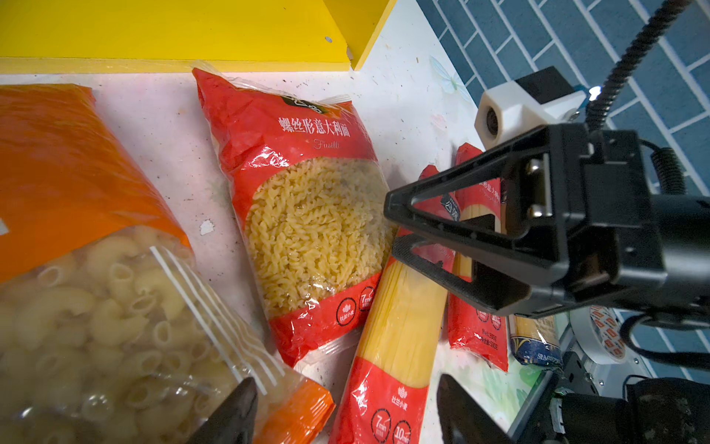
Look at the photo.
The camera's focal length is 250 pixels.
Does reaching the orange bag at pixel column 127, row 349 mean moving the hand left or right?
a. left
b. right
a. left
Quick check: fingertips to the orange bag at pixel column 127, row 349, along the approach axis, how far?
1.3 centimetres
